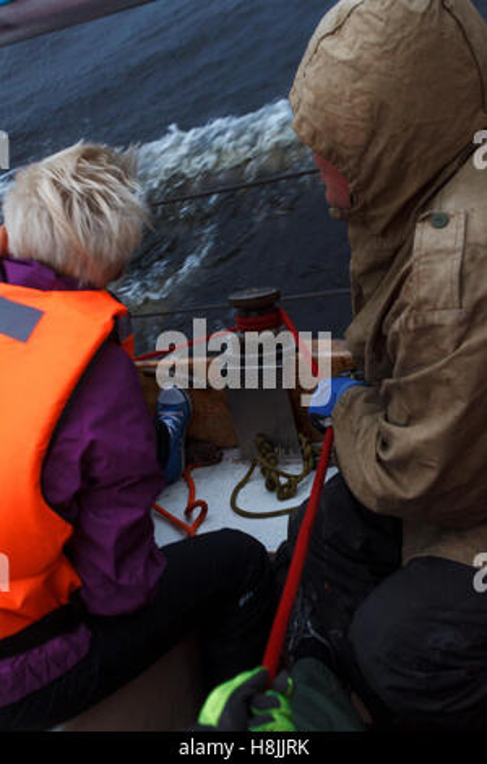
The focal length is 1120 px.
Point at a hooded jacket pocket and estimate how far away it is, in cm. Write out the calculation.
Position in the image: (432, 295)
Endpoints: (418, 368), (448, 213)
Size in pixels = sqrt((448 - 418)^2 + (368 - 213)^2) = 158 px
Real size: about 21.5 cm
Distance from the camera = focal length * real size / size in pixels = 1120 * 21.5 / 158 = 152.4 cm
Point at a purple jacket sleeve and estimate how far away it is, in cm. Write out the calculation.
Position in the image: (107, 485)
Endpoints: (101, 351), (114, 612)
Size in pixels = sqrt((114 - 101)^2 + (612 - 351)^2) = 261 px
Real size: about 37.8 cm
Distance from the camera = focal length * real size / size in pixels = 1120 * 37.8 / 261 = 162.2 cm
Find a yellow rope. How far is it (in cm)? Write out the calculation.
Position in the image: (275, 475)
Endpoints: (239, 514), (307, 438)
Size in pixels = sqrt((307 - 239)^2 + (514 - 438)^2) = 102 px
Real size: about 20.9 cm
Distance from the camera = focal length * real size / size in pixels = 1120 * 20.9 / 102 = 229.5 cm
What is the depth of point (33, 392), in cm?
154.5
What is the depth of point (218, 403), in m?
2.396
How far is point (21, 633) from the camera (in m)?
1.610
